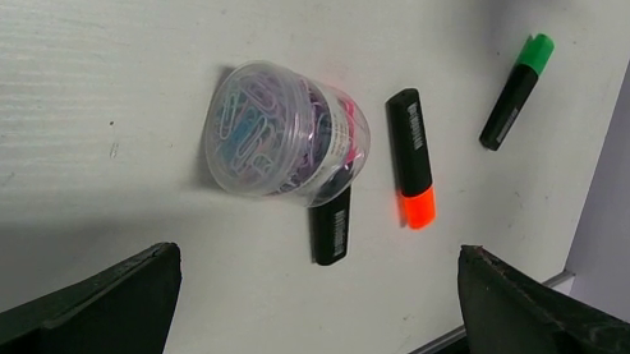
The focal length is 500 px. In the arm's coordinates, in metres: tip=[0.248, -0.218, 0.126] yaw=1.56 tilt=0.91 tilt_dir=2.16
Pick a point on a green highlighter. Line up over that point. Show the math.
Green highlighter: pixel (536, 54)
Going straight down, the gripper lands at: (137, 164)
Error right in the image ≈ 0.342 m
Error up in the image ≈ 0.015 m
Image right, in the arm's axes = (cos(yaw), sin(yaw)) = (cos(1.56), sin(1.56)) = (0.011, 1.000)
Image up, in the arm's axes = (-sin(yaw), cos(yaw)) = (-1.000, 0.011)
Move = error right · image right + error up · image up = 0.342 · (0.011, 1.000) + 0.015 · (-1.000, 0.011) = (-0.011, 0.342) m
New position = tip + move = (0.248, -0.218) + (-0.011, 0.342) = (0.237, 0.124) m
Distance to move = √((-0.011)² + 0.342²) = 0.342 m
Lined up already (within 0.02 m)? 0.342 ≥ 0.02, so no
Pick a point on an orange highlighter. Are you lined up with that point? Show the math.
Orange highlighter: pixel (408, 133)
Going straight down, the gripper lands at: (137, 164)
Error right in the image ≈ 0.175 m
Error up in the image ≈ -0.020 m, ignoring height (the point only appears above the landing spot because of the viewpoint)
Image right, in the arm's axes = (cos(yaw), sin(yaw)) = (cos(1.56), sin(1.56)) = (0.011, 1.000)
Image up, in the arm's axes = (-sin(yaw), cos(yaw)) = (-1.000, 0.011)
Move = error right · image right + error up · image up = 0.175 · (0.011, 1.000) + (-0.020) · (-1.000, 0.011) = (0.022, 0.175) m
New position = tip + move = (0.248, -0.218) + (0.022, 0.175) = (0.270, -0.043) m
Distance to move = √(0.022² + 0.175²) = 0.176 m
Lined up (within 0.02 m)? 0.176 ≥ 0.02, so no
